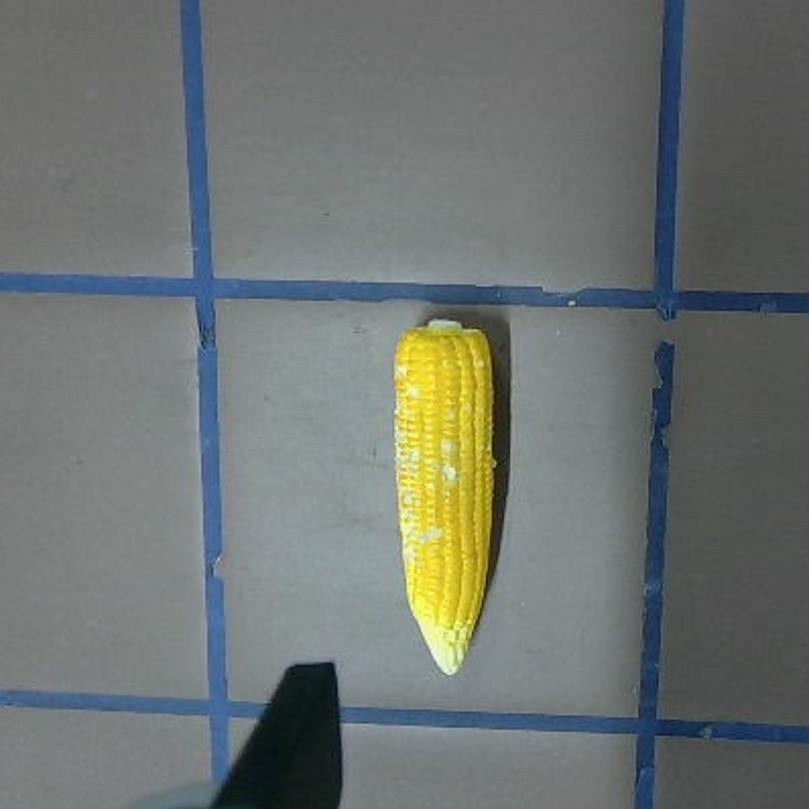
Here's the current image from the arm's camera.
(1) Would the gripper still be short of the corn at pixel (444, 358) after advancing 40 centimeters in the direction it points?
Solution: No
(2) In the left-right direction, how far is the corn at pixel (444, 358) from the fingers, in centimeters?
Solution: left by 6.2
